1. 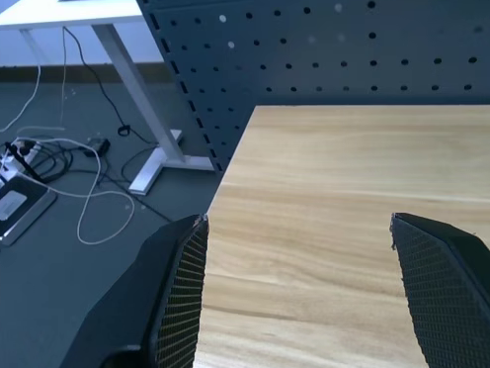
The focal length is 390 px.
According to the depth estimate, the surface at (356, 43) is 0.31 m from the camera.
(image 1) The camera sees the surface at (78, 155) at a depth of 1.83 m.
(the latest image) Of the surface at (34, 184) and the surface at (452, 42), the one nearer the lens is the surface at (452, 42).
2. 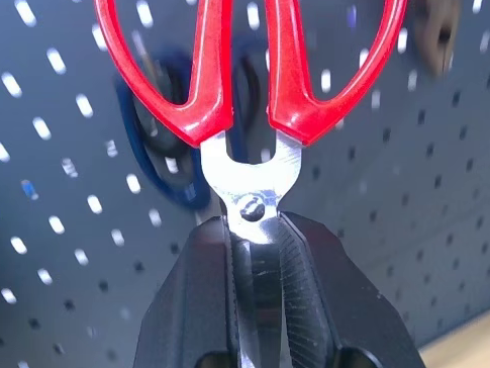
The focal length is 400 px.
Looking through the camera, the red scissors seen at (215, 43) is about 0.09 m away.
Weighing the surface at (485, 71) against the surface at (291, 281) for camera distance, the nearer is the surface at (291, 281).
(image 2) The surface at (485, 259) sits 0.29 m from the camera.
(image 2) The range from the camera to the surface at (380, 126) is 0.22 m.
